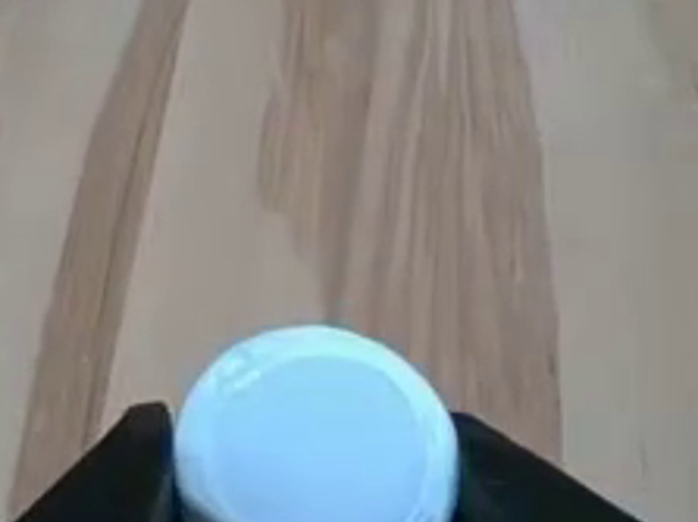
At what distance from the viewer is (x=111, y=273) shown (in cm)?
21.8

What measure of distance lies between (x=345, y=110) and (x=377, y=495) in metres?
0.165

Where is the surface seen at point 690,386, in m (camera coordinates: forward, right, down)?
(0.212, 0.066, 0.025)

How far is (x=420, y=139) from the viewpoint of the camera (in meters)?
0.241

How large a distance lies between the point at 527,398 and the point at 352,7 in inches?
4.39

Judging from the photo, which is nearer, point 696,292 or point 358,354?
point 358,354

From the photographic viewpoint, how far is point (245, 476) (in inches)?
3.50

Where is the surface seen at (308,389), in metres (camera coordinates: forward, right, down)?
(0.094, -0.004, 0.012)

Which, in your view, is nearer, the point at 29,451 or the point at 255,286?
the point at 29,451

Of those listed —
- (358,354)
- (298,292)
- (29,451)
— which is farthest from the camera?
(298,292)

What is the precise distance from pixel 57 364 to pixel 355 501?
133 mm

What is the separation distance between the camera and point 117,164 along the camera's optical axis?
23.4 cm

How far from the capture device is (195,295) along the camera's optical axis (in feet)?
0.711

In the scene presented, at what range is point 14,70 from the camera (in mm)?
247

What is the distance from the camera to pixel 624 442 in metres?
0.205

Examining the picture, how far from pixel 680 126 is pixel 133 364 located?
5.36 inches

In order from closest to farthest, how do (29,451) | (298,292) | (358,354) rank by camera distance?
1. (358,354)
2. (29,451)
3. (298,292)

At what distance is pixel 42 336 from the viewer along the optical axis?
0.210m

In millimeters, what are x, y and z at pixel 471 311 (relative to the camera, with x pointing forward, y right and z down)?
(218, 24, 11)

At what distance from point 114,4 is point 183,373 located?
0.107 metres

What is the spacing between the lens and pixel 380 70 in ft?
0.824
